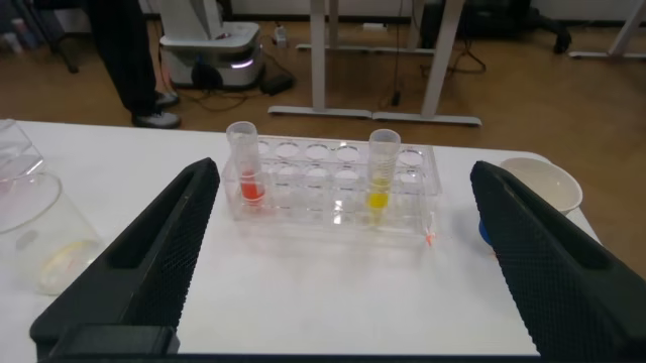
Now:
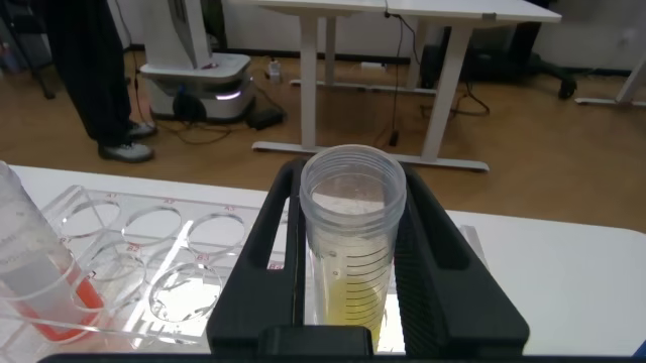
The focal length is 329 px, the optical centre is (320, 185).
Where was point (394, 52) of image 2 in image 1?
[395, 12]
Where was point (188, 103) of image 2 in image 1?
[205, 72]
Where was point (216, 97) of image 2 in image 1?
[231, 66]
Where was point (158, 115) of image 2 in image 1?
[179, 85]
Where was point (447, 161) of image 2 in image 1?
[444, 118]
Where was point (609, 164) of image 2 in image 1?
[591, 115]
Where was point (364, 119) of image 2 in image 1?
[368, 81]
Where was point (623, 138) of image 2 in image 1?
[609, 90]
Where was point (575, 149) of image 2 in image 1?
[563, 102]
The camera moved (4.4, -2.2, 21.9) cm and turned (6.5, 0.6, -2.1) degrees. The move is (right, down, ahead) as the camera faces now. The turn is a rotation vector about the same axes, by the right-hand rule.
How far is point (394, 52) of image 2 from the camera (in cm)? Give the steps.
In image 1: (395, 12)
Lens distortion: small
Corrected for the turn = (395, 12) rotated by (-6.5, -0.6, 2.1) degrees = (393, 60)
Shift in y = 60 - 52 = 8 px, too small to triangulate
Depth ≈ 302.1 cm
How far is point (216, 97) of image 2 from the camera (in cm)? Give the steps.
In image 1: (231, 66)
Lens distortion: small
Corrected for the turn = (231, 66) rotated by (-6.5, -0.6, 2.1) degrees = (234, 103)
Shift in x = 234 - 216 = 18 px
Pixels from centre = 234 - 320 = -86 px
Depth = (focal length * move right - pixels from centre * move ahead) / shift = (329 * 4.4 - (-86) * 21.9) / 18 = (1447.6 - (-1883.4)) / 18 = 3331 / 18 = 185.1 cm
